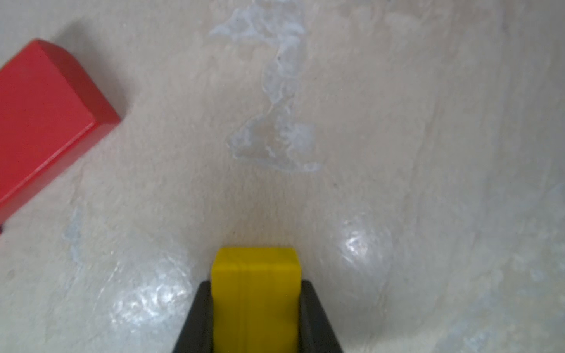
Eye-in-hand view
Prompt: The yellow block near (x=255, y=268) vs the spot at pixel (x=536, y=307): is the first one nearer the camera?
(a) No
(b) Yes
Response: (b)

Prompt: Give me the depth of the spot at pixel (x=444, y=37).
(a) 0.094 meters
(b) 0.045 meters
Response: (a)

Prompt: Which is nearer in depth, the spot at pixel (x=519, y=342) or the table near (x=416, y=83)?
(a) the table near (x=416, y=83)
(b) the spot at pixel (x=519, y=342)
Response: (a)

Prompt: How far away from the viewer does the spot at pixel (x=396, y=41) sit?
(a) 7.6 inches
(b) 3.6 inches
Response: (b)

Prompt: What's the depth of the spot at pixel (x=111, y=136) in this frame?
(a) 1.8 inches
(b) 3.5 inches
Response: (b)

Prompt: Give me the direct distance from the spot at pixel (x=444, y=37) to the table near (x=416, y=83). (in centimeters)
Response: 1.8 centimeters

